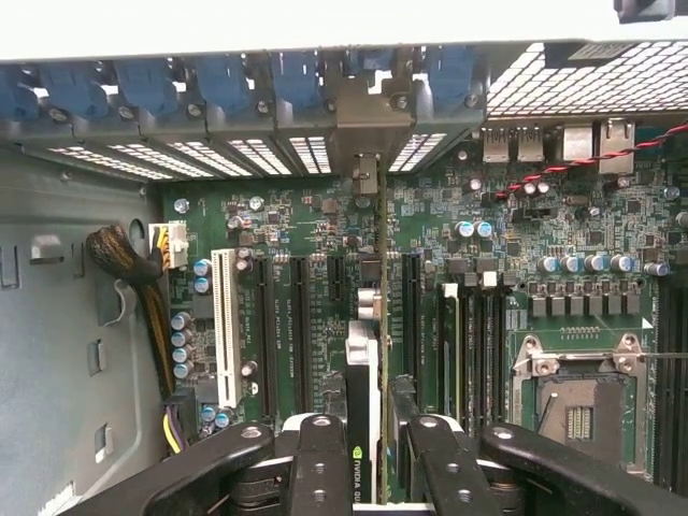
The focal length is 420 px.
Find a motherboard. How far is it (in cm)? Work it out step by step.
Location: (524, 296)
Opposite edges: (169, 281), (666, 314)
Span in the image = √((666 − 169)² + (314 − 281)²) = 498 px
Actual span ≈ 28.0 cm
Depth = focal length × actual span ÷ span in the image = 420 × 28.0 ÷ 498 = 23.6 cm
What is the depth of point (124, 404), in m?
0.203
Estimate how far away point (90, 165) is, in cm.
16.6
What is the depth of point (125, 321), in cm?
20.6
